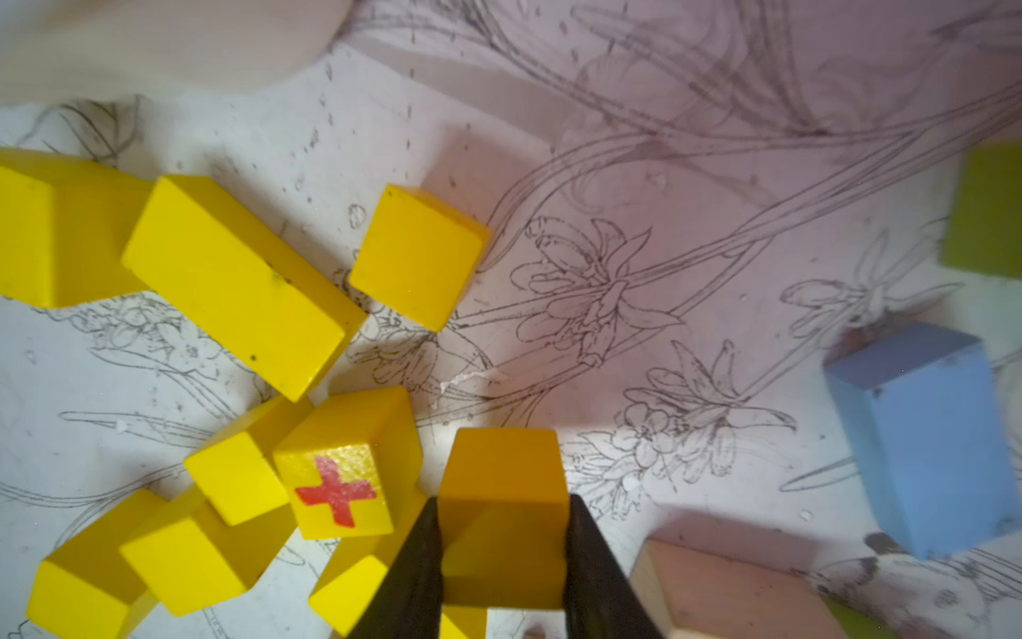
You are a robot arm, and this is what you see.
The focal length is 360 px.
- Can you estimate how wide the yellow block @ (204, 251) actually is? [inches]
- 1.3 in.
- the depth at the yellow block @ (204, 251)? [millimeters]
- 98 mm.
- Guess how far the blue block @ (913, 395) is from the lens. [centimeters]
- 9.4 cm.
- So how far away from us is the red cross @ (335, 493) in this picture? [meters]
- 0.098 m.
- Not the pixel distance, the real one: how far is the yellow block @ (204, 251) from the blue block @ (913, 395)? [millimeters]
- 193 mm.
